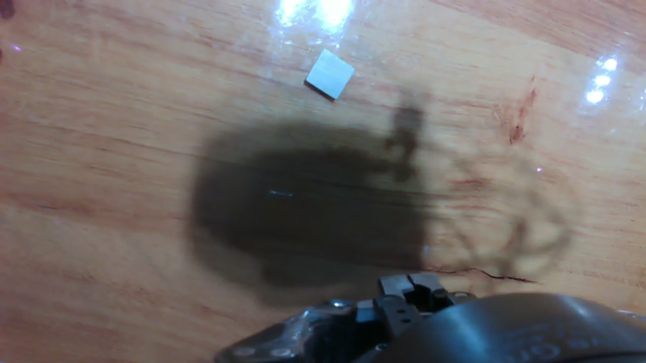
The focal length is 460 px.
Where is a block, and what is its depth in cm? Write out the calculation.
Position in the image: (330, 74)
Edges: (320, 91), (340, 58)
Size in pixels = sqrt((340 - 320)**2 + (91 - 58)**2) = 39 px
Physical size ~ 3.0 cm
Distance = focal length * physical size / size in pixels = 460 * 3.0 / 39 = 35.4 cm
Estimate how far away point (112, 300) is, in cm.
43.6
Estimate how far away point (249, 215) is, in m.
0.423
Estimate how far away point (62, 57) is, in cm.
37.6
